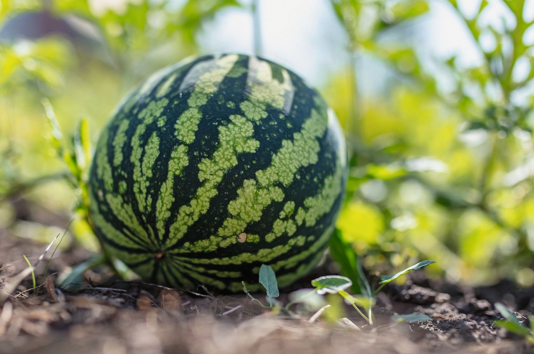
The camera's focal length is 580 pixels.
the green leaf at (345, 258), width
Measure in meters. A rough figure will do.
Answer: 0.02
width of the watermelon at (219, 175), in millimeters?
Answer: 223
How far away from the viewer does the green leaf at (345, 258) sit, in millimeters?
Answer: 567
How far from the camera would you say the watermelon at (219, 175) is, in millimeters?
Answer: 469
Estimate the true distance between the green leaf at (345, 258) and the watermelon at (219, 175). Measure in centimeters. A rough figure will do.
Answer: 17
